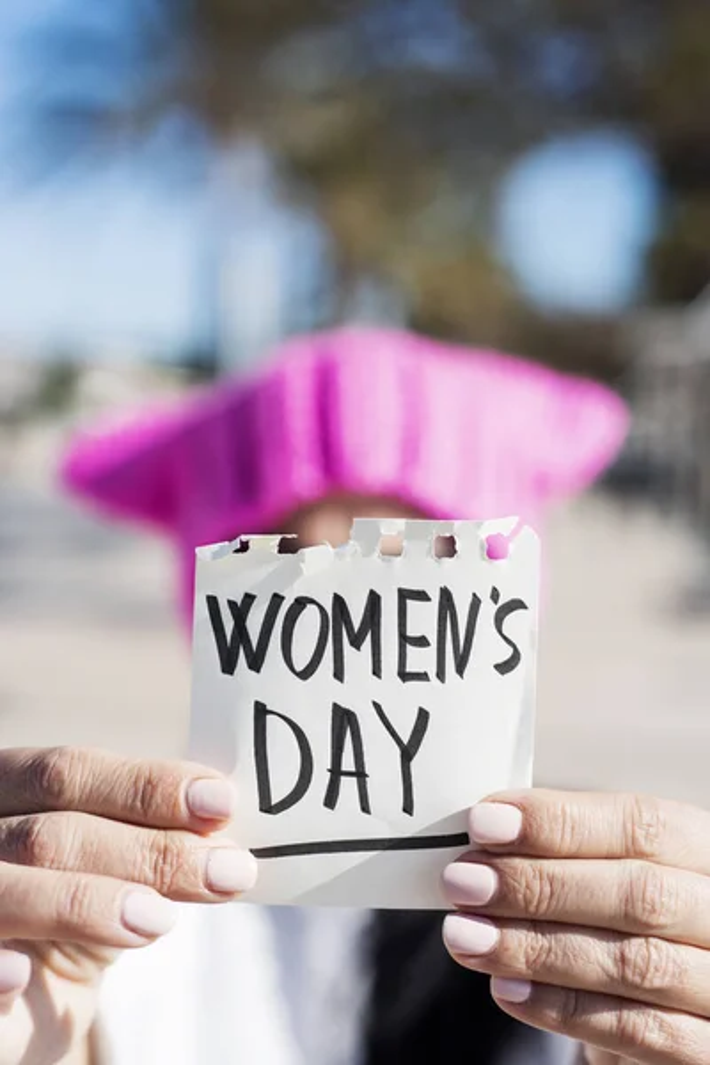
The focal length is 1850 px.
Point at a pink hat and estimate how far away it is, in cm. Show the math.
Position in the image: (350, 441)
Endpoints: (63, 473), (622, 409)
Size in pixels = sqrt((622 - 63)^2 + (473 - 409)^2) = 563 px
True size ≈ 26.5 cm
Depth = focal length * true size / size in pixels = 1850 * 26.5 / 563 = 87.1 cm
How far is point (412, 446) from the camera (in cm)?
84.8
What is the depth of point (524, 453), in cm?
89.2
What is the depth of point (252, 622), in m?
0.534
